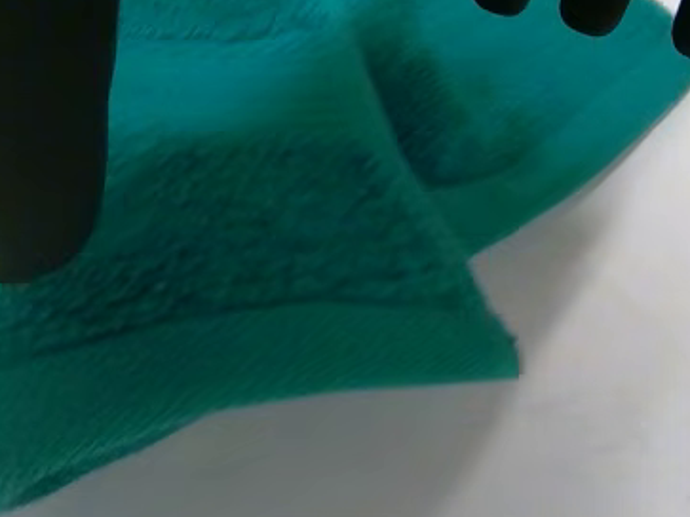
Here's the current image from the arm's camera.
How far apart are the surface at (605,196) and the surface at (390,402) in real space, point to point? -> 102 mm
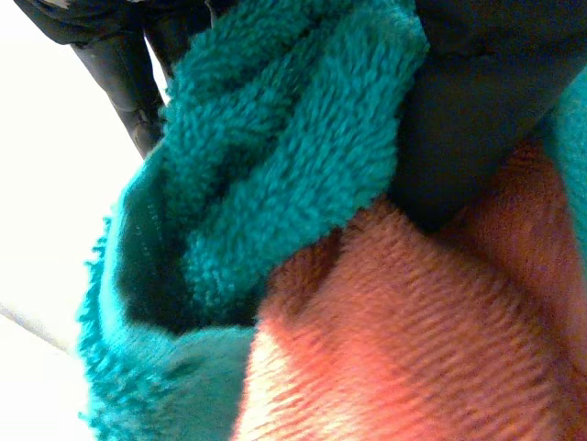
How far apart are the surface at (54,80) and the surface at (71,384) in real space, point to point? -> 370 mm
